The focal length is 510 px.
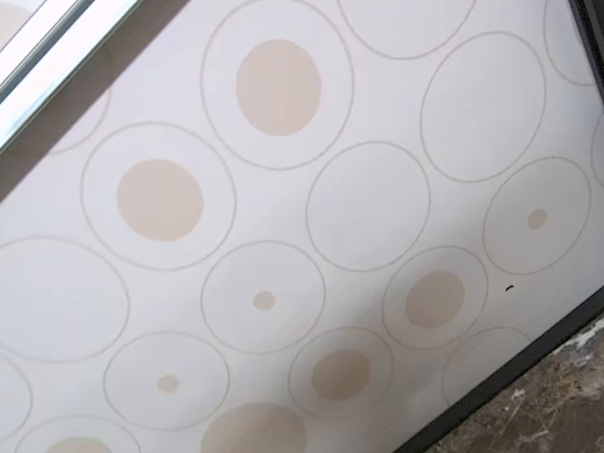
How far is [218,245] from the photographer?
0.400 m

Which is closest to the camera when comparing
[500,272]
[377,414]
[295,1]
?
[295,1]

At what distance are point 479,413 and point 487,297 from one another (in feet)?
0.338

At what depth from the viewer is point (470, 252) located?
1.458 ft

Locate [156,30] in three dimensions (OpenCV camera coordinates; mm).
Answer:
(-87, -109, 338)

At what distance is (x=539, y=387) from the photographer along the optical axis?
43.0 cm

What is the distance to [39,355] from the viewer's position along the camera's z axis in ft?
1.339

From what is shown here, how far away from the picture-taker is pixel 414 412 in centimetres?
50.4

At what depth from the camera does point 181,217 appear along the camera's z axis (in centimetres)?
38.7

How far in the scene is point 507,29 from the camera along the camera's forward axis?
377mm

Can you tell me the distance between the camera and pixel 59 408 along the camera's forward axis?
430mm

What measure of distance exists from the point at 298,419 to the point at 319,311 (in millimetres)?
117

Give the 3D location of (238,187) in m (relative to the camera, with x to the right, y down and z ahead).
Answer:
(-0.045, -0.024, 0.386)

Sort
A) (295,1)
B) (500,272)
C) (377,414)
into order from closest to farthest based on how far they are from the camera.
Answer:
(295,1), (500,272), (377,414)

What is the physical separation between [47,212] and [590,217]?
44.7 cm

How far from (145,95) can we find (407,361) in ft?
1.029

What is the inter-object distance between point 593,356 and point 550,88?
214mm

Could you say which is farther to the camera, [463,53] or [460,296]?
[460,296]

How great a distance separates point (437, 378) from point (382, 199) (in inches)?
7.76

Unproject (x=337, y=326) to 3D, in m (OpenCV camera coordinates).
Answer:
(0.033, 0.086, 0.450)

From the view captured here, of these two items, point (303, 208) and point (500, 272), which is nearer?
point (303, 208)

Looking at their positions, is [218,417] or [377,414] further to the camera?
[377,414]

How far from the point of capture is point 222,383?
0.452 metres
